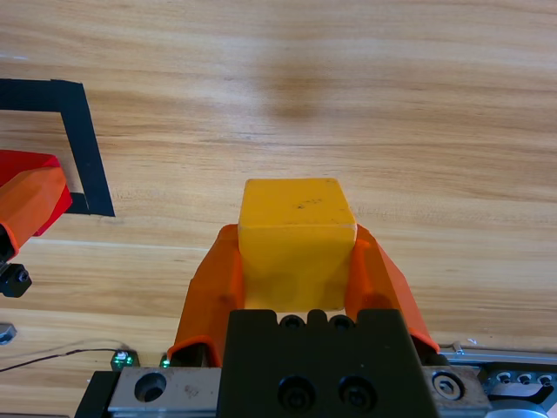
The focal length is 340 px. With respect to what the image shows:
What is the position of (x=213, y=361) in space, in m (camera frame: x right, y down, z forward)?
(-0.017, 0.038, 0.089)

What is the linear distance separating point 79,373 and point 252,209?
400 millimetres

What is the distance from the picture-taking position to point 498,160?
9.31 inches

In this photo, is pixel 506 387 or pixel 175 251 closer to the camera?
pixel 175 251

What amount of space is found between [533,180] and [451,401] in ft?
0.775

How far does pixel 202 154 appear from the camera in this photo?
0.239 meters

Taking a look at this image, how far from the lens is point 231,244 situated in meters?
0.126

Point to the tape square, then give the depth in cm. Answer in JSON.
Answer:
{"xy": [83, 140], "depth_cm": 23.6}

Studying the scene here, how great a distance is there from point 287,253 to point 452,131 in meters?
0.168

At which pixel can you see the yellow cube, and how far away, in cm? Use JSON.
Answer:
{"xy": [298, 232], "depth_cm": 11.8}

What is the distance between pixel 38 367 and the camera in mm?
395

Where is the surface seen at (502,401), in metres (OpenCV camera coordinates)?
(0.241, 0.199, 0.362)

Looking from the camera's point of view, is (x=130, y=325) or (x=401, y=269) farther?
(x=130, y=325)

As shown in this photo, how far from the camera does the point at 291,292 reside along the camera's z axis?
13.1 centimetres

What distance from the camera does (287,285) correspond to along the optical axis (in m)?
0.130

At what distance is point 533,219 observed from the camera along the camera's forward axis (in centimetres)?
26.3

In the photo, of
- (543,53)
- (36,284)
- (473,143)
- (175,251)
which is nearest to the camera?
(543,53)

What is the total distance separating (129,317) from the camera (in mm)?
340

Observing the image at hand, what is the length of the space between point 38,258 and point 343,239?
0.972ft
